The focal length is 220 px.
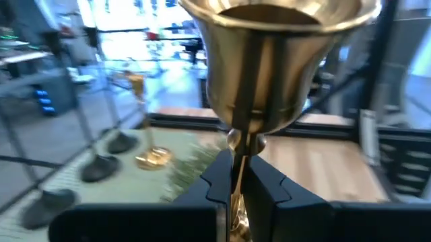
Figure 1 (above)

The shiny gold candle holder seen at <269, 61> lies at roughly 0.056 meters from the camera.
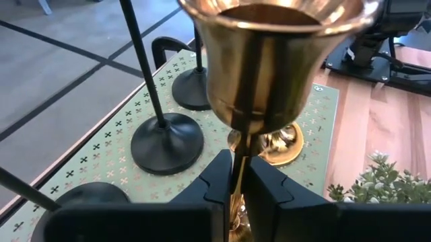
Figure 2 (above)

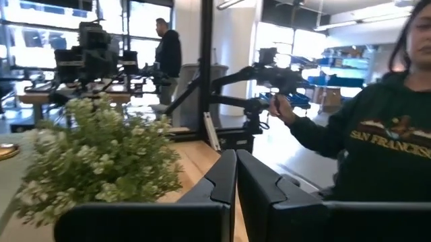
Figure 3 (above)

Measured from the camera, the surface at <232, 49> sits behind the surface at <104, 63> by 3.658 meters.
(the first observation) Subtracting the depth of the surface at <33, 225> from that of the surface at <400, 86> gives 1.253 meters.
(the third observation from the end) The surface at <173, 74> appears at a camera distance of 4.791 meters.
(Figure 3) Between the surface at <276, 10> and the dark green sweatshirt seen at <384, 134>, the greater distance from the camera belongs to the surface at <276, 10>.
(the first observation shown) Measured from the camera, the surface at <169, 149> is 0.472 meters away.
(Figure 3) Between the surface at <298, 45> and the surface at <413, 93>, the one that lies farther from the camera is the surface at <298, 45>.
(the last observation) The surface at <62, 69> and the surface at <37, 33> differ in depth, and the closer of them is the surface at <62, 69>.
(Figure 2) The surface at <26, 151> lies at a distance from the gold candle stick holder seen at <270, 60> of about 1.881 meters.
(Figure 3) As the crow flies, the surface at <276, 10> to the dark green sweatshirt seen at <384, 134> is 4.851 meters.
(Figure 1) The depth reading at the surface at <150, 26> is 4.316 meters.
